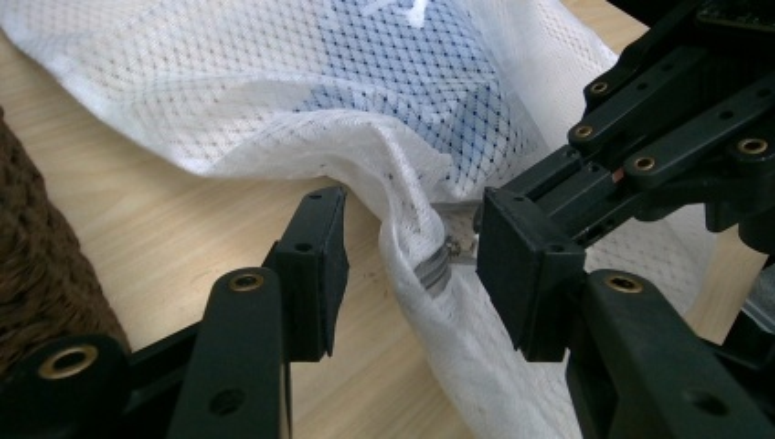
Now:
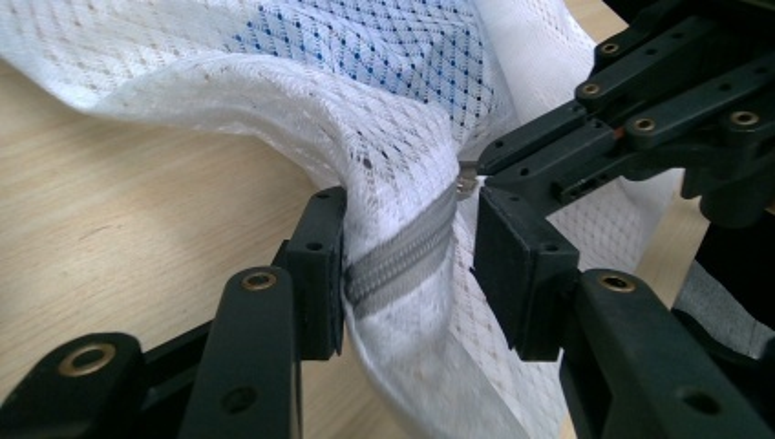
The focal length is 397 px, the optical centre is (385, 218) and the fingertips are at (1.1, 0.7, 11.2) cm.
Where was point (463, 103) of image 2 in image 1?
[481, 148]
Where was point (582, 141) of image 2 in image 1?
[578, 188]
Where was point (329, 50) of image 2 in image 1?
[374, 106]
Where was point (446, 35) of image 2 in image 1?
[470, 92]
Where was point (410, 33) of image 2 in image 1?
[440, 95]
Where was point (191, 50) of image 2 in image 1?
[269, 114]
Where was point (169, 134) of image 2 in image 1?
[263, 188]
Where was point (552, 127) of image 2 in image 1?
[548, 175]
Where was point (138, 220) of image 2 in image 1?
[229, 265]
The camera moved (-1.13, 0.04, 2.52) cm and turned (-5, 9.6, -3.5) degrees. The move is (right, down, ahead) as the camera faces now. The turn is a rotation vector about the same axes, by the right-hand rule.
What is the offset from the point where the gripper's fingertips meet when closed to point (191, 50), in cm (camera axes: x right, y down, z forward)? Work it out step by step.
In image 1: (269, 114)
Lens distortion: small
Corrected for the turn = (269, 114) rotated by (5, -9.6, 3.5) degrees = (196, 58)
Disparity in y = 58 - 50 = 8 px, too small to triangulate
Depth ≈ 14.9 cm
Right of the camera ≈ -7.4 cm
Down from the camera ≈ -6.4 cm
Offset = (right, down, depth) - fingertips = (-7.4, -6.4, 14.9) - (1.1, 0.7, 11.2) = (-8.5, -7.1, 3.7) cm
Would the fingertips close on that exact spot? no
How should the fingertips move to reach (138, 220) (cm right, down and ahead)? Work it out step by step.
In image 1: (229, 265)
Lens distortion: small
Corrected for the turn = (229, 265) rotated by (5, -9.6, 3.5) degrees = (145, 220)
Disparity in x = 145 - 138 = 7 px, too small to triangulate
Depth ≈ 13.4 cm
Right of the camera = (x - centre x) · depth / focal length = (138 - 385) · 13.4 / 397 = -8.3 cm
Down from the camera = (y - centre y) · depth / focal length = (220 - 218) · 13.4 / 397 = 0.1 cm
Offset = (right, down, depth) - fingertips = (-8.3, 0.1, 13.4) - (1.1, 0.7, 11.2) = (-9.4, -0.6, 2.2) cm
Would the fingertips close on that exact spot? no
